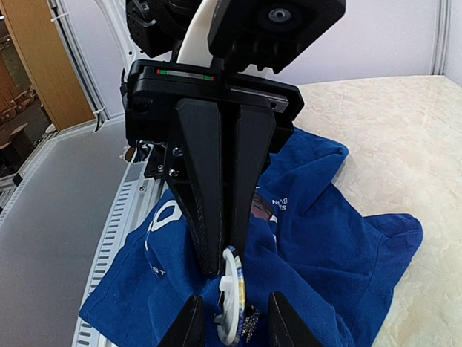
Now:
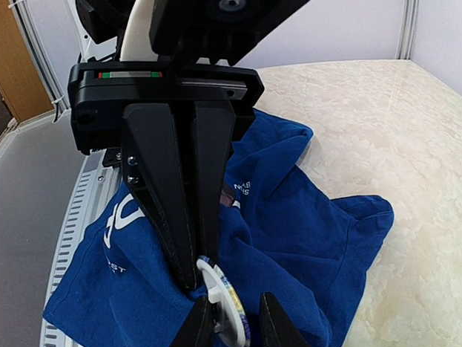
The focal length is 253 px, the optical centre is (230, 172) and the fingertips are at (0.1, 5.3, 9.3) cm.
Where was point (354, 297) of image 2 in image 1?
[381, 312]
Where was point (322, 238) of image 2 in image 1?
[354, 254]
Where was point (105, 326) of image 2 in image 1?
[140, 327]
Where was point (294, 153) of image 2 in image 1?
[330, 171]
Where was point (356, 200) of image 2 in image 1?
[387, 218]
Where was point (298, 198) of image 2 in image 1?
[332, 214]
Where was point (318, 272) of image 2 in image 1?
[348, 286]
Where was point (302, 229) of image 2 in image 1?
[334, 245]
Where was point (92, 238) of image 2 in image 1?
[133, 244]
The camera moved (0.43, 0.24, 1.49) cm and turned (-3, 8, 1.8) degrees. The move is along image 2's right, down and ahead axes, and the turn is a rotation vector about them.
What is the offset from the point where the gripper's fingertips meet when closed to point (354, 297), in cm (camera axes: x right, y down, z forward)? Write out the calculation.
Match in image 1: (381, 312)
Lens distortion: too large to triangulate
Depth by eye ≈ 19.2 cm
Right of the camera ≈ 11.3 cm
Down from the camera ≈ 11.3 cm
From the fingertips = (right, down, depth) - fingertips = (11.3, 11.3, 19.2) - (0.1, 5.3, 9.3) = (11.2, 6.0, 9.9) cm
Between the fingers? no
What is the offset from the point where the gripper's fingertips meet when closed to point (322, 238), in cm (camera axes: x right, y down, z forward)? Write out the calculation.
Match in image 1: (354, 254)
Lens distortion: too large to triangulate
Depth by eye ≈ 23.5 cm
Right of the camera ≈ 9.2 cm
Down from the camera ≈ 6.6 cm
From the fingertips = (right, down, depth) - fingertips = (9.2, 6.6, 23.5) - (0.1, 5.3, 9.3) = (9.1, 1.3, 14.2) cm
Between the fingers? no
